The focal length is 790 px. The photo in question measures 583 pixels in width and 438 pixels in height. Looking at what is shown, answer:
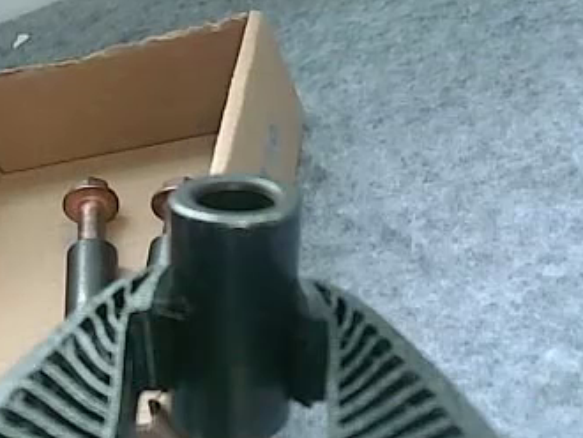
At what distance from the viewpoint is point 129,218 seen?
309mm

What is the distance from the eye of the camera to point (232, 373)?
0.375 ft

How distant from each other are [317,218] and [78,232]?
89mm

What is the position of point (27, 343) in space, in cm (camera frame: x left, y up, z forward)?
(9.3, -4.3, 28.5)

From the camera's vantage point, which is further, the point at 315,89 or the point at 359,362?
the point at 315,89

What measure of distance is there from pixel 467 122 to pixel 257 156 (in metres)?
0.078

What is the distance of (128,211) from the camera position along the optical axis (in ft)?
1.027

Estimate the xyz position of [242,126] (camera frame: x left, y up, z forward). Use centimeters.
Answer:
(1.5, 2.9, 24.7)

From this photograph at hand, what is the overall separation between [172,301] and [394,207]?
161 mm

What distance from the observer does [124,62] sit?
30.3cm

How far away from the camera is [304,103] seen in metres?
0.321

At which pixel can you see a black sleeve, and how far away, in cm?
(230,246), 10.6 cm

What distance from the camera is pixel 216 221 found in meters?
0.105

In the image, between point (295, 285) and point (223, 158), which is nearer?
point (295, 285)

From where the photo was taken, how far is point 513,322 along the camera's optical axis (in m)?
0.226

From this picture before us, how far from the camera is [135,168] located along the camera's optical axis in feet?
1.080

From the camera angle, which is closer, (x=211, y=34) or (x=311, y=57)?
(x=211, y=34)

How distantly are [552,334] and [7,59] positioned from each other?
339mm
